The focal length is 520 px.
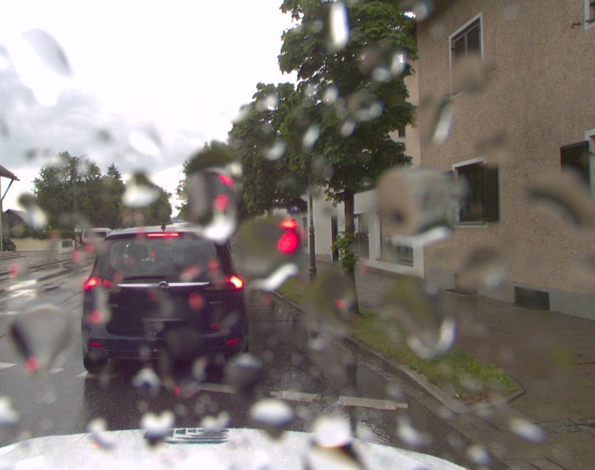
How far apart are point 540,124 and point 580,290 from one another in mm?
2774

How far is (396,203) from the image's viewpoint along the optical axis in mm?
16473

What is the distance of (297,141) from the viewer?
9646 millimetres

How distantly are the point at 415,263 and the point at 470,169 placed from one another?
3678 mm

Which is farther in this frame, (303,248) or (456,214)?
(303,248)

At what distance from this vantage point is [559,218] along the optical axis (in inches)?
375

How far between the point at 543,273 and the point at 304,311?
13.2 ft

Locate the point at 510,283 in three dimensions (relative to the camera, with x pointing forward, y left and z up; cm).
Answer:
(1090, -379, -90)

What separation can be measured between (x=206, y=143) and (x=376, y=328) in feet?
172

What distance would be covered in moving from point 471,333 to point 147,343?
4756mm

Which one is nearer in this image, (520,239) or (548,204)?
(548,204)

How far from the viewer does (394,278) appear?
16.3 metres

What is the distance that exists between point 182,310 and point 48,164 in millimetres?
57865

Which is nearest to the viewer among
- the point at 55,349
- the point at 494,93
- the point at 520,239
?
the point at 55,349

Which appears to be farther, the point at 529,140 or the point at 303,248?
the point at 303,248

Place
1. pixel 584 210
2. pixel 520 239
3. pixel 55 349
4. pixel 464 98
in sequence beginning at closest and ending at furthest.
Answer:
pixel 55 349 → pixel 584 210 → pixel 520 239 → pixel 464 98

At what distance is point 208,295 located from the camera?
5037 mm

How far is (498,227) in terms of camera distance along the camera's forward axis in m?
11.2

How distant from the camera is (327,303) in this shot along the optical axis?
10.7 metres

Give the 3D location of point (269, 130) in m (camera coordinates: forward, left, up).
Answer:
(16.10, 0.98, 3.15)

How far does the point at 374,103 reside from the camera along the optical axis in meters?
7.66

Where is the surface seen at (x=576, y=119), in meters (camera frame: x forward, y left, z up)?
(9.05, -4.05, 1.73)

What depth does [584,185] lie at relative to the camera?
8840 millimetres
